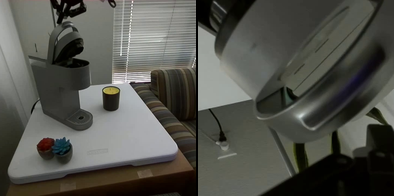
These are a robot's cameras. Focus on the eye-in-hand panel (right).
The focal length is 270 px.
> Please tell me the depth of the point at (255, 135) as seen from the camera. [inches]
Close to 44.6 inches.
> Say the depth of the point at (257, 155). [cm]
Close to 108.7 centimeters.
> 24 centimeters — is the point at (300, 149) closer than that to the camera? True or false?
false
